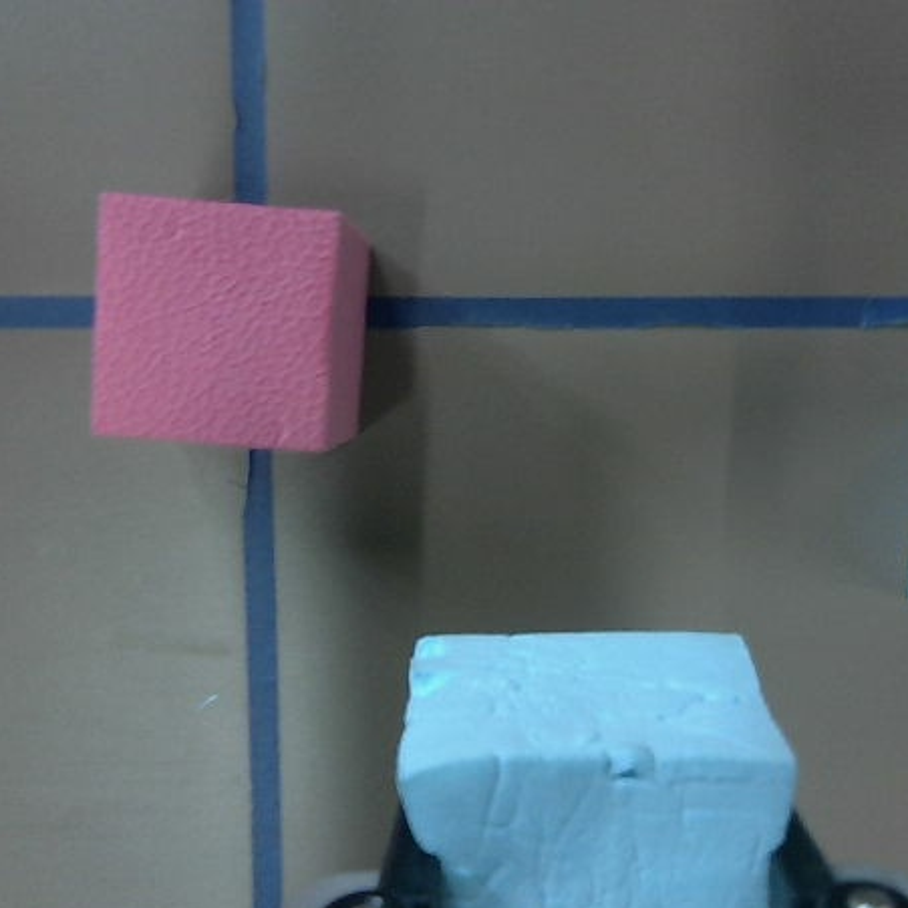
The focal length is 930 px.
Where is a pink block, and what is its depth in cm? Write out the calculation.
Location: (230, 327)
Endpoints: (219, 443), (236, 204)
Size in pixels = √((236 − 219)² + (443 − 204)²) = 240 px
Physical size ≈ 5.9 cm
Depth = focal length × physical size ÷ size in pixels = 930 × 5.9 ÷ 240 = 22.9 cm
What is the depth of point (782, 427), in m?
0.302
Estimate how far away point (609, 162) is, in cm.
29.0
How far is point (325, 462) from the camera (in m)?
0.298
